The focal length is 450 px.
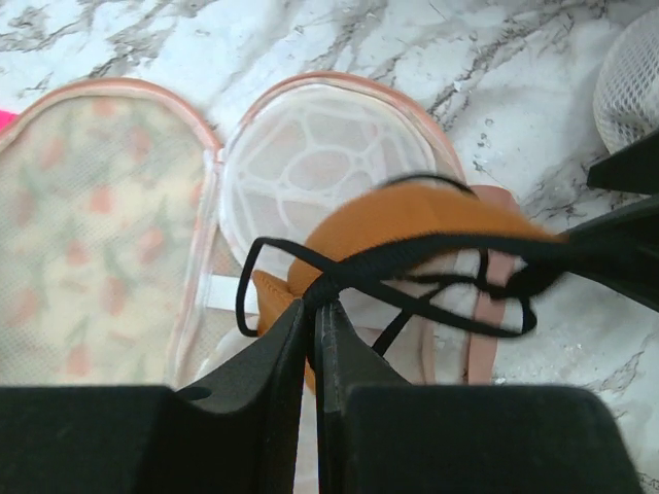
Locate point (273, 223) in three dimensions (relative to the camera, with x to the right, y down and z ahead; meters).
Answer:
(-0.039, -0.016, 0.315)

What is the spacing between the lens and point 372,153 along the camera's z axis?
0.320 meters

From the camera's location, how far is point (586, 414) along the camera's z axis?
0.032m

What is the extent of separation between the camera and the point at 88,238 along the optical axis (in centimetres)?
33.6

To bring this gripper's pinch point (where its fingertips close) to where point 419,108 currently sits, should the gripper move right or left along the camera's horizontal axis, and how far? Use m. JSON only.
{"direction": "right", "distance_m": 0.066}

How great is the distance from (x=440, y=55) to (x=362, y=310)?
0.675 ft

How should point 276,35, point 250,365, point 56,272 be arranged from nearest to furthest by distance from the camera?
point 250,365, point 56,272, point 276,35

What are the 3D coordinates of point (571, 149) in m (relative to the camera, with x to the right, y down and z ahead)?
(0.177, -0.071, 0.323)

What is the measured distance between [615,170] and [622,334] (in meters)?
0.113

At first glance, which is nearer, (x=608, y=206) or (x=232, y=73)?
(x=608, y=206)

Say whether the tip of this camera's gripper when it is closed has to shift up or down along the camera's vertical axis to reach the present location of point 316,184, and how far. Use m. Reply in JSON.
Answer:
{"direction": "up", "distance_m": 0.065}

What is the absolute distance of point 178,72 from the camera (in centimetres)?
35.7

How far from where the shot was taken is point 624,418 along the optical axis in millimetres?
287

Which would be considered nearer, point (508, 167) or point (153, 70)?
point (508, 167)

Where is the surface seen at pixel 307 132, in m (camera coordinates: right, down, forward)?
(-0.016, -0.082, 0.319)

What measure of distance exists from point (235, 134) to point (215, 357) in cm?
15.7

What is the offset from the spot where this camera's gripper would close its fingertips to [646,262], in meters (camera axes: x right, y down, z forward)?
(0.139, -0.014, 0.035)

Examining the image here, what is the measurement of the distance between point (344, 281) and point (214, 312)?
0.172 meters

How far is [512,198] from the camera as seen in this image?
0.312 meters

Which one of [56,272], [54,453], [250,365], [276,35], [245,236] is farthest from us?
[276,35]

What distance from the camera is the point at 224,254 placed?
12.09 inches

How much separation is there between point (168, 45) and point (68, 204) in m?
0.149

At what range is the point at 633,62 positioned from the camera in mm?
271

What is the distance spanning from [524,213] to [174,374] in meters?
0.272

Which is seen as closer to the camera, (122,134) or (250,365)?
(250,365)

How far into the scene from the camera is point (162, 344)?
317 millimetres

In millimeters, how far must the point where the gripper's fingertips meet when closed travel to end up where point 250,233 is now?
168
